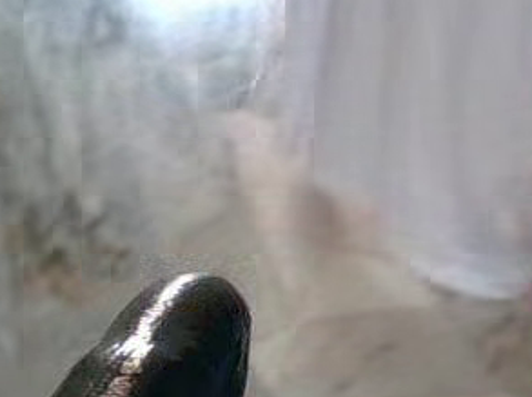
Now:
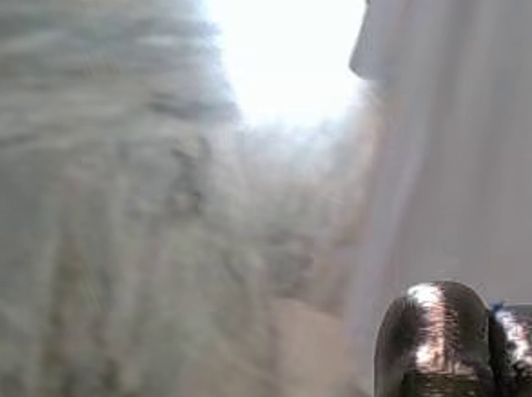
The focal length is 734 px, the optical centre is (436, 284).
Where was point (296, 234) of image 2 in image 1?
[229, 50]
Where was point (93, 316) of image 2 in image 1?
[37, 150]
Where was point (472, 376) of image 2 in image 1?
on the gripper
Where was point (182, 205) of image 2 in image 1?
[103, 34]
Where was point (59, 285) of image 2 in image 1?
out of view
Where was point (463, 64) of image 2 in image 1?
out of view
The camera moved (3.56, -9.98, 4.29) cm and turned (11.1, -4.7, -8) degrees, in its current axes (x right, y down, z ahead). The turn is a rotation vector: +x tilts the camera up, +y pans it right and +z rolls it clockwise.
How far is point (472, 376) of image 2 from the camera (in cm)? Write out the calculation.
Same point in image 1: it moves with the camera, so can't triangulate
Estimated depth ≈ 7.2 cm
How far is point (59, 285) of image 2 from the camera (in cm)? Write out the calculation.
Same point in image 1: out of view, so can't triangulate
Estimated depth ≈ 108.2 cm
